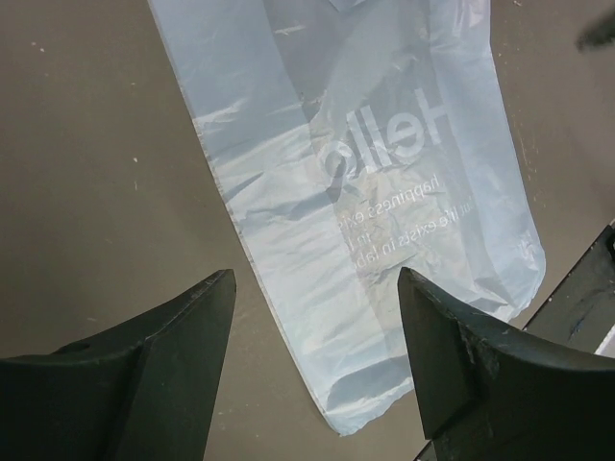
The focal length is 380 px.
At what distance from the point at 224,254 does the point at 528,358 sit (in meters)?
0.24

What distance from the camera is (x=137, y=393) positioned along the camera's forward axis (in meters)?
0.07

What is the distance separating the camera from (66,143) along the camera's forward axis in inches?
9.44

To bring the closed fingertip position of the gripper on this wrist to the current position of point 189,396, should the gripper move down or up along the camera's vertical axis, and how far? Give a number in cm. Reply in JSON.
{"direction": "down", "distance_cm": 2.5}

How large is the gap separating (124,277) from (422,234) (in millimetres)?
261

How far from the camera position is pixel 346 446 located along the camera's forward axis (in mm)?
339

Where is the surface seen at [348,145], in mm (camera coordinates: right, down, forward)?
(31, -74, 327)

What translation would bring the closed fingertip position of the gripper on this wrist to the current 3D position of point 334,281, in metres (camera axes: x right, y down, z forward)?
(0.019, 0.025, 0.177)

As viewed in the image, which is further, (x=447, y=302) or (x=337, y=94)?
(x=337, y=94)

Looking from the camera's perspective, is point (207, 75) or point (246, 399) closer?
point (207, 75)

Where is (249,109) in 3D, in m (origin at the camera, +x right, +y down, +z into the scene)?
(-0.048, -0.093, 0.288)

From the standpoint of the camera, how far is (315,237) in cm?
31.7

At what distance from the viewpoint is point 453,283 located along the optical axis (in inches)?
15.17

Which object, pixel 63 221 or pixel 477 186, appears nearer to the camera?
pixel 63 221

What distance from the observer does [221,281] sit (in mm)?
132

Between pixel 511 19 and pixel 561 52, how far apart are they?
9.0 cm

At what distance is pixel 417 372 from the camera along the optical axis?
122mm

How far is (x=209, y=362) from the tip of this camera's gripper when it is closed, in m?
0.05

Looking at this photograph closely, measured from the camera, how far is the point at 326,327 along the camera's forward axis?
325 millimetres

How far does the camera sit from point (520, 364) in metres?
0.06

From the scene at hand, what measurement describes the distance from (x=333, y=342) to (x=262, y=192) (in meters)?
0.14

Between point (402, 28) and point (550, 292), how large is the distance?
1.153ft

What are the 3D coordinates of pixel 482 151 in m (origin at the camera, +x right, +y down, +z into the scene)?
(0.181, -0.085, 0.396)

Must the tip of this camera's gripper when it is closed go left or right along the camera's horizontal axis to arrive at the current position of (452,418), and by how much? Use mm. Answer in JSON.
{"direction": "right", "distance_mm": 33}

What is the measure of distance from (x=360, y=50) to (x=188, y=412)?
318mm

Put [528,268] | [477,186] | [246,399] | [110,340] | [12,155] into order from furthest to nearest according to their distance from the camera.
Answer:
[528,268] → [477,186] → [246,399] → [12,155] → [110,340]

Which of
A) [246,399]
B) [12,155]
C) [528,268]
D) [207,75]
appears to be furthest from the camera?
[528,268]
